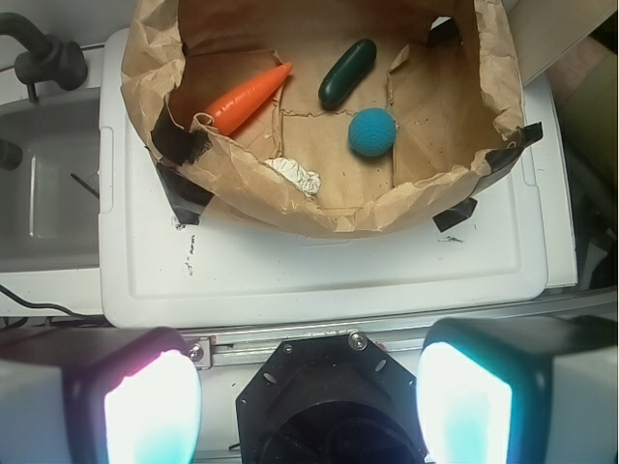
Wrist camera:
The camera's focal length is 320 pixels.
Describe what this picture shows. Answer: An open brown paper bag on a white surface holds an orange carrot, a dark green pickle-shaped object, a blue ball and a crumpled white wad, with a grey sink to the left and a gripper at the bottom.
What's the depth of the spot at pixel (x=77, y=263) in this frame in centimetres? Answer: 29.3
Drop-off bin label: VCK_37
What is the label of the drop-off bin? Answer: The drop-off bin is labelled VCK_37.
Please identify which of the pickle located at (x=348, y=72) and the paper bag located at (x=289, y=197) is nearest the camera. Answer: paper bag
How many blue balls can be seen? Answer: There is one blue ball.
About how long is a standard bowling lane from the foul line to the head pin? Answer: It is 60 feet, or about 18.3 metres, long.
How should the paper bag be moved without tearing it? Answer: Gently, supporting it from underneath.
